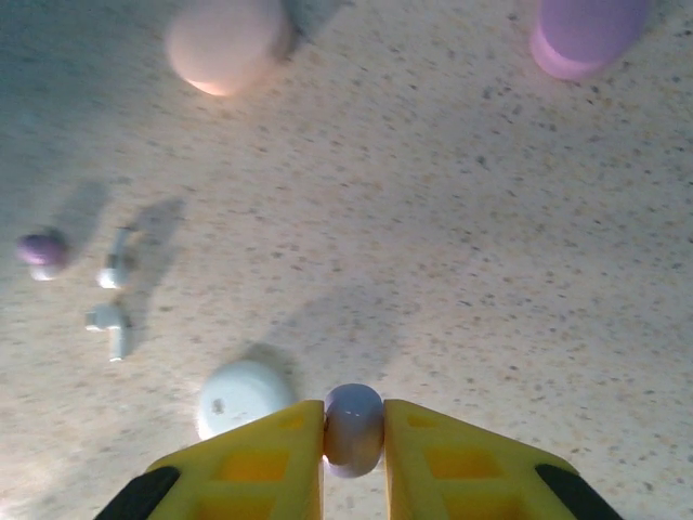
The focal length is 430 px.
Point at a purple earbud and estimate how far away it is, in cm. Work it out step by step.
Location: (354, 431)
Edges: (354, 384), (354, 477)
Apparent size = 477 - 384 = 93 px
Real size ~ 2.0 cm
Depth = focal length * real size / apparent size = 430 * 2.0 / 93 = 9.2 cm
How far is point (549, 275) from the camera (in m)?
0.198
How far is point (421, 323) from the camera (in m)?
0.209
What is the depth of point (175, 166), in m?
0.227
